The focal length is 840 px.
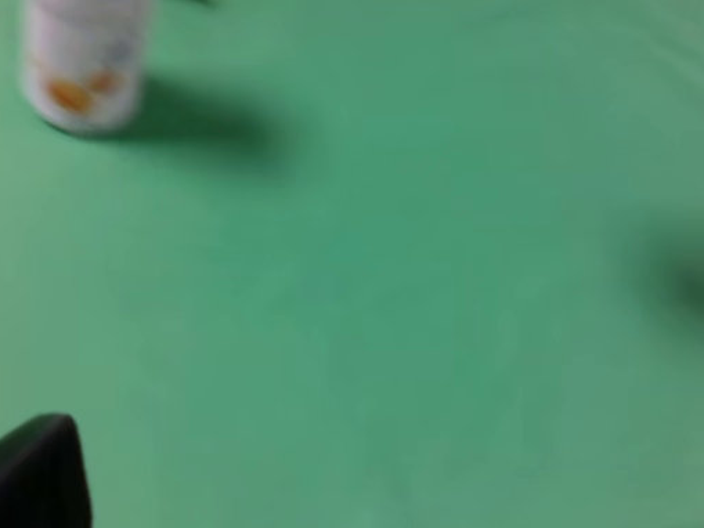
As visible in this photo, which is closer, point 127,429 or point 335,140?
point 127,429

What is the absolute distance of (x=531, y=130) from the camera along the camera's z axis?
0.50 m

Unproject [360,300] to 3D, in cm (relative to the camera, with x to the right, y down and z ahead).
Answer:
(0.4, 1.8, 41.0)

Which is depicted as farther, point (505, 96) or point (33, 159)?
point (505, 96)

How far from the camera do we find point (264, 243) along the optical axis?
407mm

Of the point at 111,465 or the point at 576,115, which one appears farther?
the point at 576,115

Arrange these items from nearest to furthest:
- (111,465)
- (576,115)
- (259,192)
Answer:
1. (111,465)
2. (259,192)
3. (576,115)

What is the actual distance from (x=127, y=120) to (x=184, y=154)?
0.102 ft

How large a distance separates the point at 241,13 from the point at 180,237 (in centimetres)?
14.9

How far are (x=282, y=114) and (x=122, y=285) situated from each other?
13.1cm

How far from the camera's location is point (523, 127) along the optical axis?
1.636ft

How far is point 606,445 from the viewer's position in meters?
0.42

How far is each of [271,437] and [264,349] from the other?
4.0cm

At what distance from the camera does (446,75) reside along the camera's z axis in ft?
1.64

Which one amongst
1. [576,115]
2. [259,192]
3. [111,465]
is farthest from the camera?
[576,115]

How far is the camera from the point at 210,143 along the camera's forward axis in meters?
0.42

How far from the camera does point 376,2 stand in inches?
20.00

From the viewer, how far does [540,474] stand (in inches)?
15.75

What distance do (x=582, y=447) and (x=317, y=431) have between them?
136mm

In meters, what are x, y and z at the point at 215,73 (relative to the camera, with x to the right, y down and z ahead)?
(-0.072, -0.100, 0.444)

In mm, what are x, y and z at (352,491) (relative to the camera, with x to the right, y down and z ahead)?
(0, 98, 367)

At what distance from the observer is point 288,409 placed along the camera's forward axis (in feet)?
1.22

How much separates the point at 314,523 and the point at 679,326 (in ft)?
0.79
